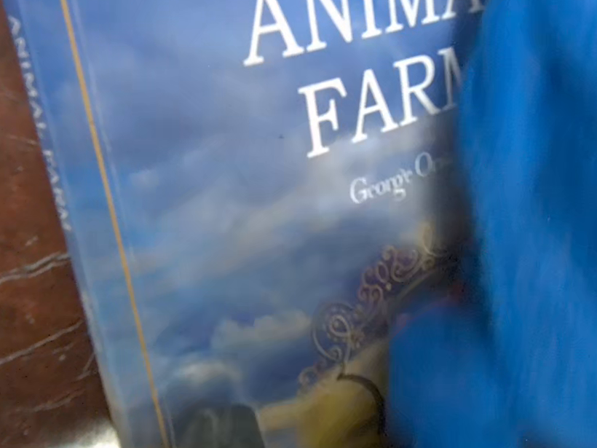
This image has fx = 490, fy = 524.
* **point (251,185) distance to camera (meters):** 0.101
* **extra camera distance point (335,410) compared to the blue book seen at (244,22) (meters):** 0.032
* **point (573,61) range from camera (meters):** 0.116
* **point (186,235) depth from viewpoint (meters):** 0.096
* **point (196,250) depth estimate (meters):** 0.097
* **depth of point (104,228) (meters):** 0.087
* **point (0,403) depth (meters):** 0.089
